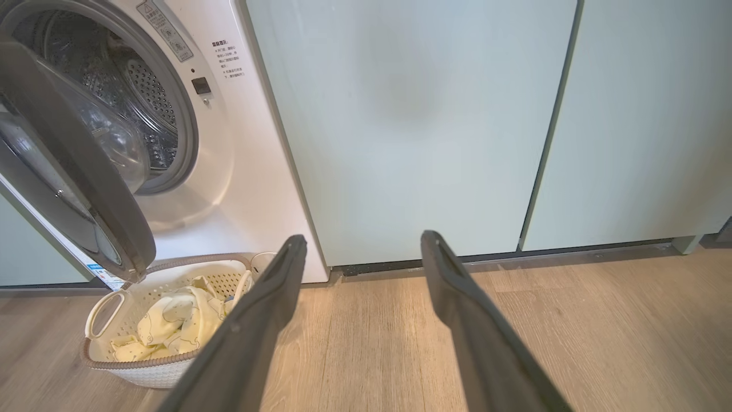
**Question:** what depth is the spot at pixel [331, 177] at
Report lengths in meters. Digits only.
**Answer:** 0.490

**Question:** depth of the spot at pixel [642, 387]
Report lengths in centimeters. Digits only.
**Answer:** 43.9

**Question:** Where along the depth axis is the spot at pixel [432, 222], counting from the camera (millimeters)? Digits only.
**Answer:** 554

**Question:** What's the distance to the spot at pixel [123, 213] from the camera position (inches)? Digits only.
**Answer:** 11.8

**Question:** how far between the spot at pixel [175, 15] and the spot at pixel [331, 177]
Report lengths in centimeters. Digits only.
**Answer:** 30.6

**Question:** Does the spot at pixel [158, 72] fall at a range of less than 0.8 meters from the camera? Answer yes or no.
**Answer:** yes

